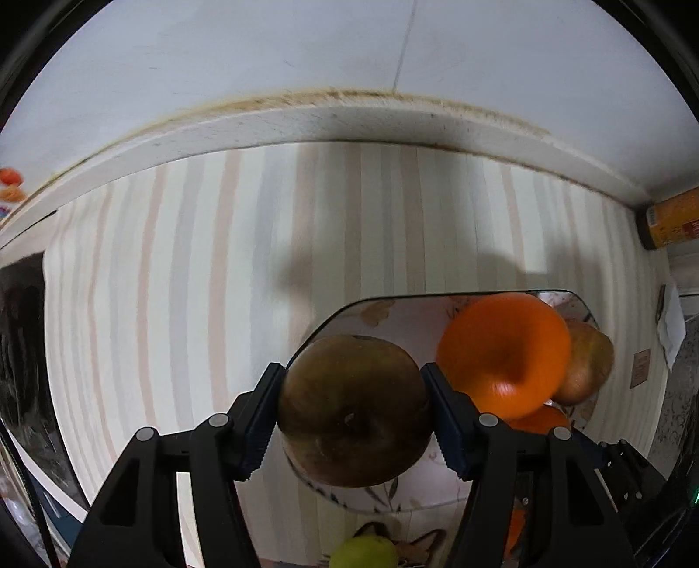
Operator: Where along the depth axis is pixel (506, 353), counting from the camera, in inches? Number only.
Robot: 4.4
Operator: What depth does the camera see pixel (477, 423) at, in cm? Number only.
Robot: 7.0
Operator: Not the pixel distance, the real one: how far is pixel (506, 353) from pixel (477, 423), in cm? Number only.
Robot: 5.5
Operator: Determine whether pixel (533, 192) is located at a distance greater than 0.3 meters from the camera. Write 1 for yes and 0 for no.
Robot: 0
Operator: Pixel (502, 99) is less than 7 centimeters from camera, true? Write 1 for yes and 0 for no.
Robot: 0
